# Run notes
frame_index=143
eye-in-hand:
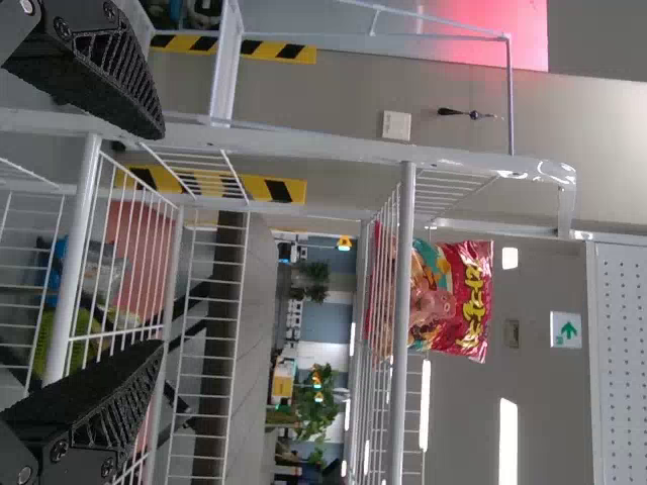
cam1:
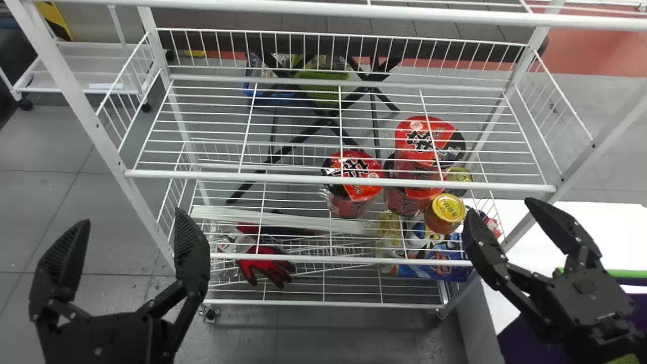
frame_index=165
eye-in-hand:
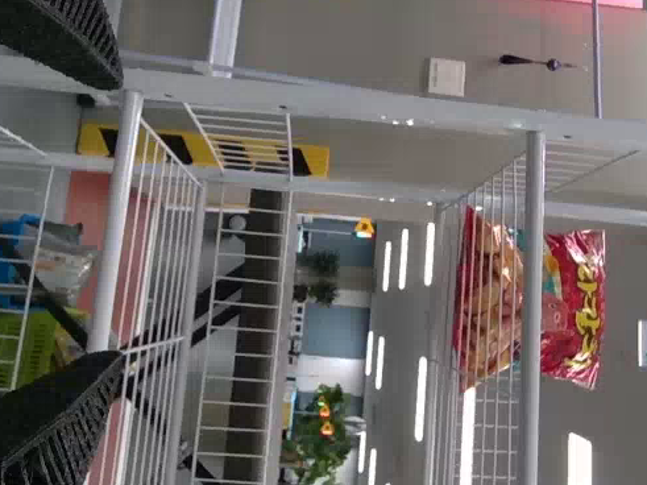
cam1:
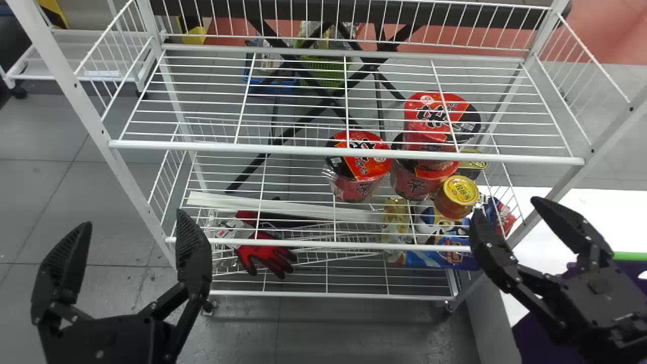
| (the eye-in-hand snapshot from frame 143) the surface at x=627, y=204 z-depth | 1.65 metres |
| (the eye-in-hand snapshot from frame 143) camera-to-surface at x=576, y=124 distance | 1.72 metres |
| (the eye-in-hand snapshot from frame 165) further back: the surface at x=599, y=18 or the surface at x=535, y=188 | the surface at x=599, y=18 |
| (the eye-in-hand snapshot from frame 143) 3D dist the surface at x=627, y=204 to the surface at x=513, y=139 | 0.54 metres |
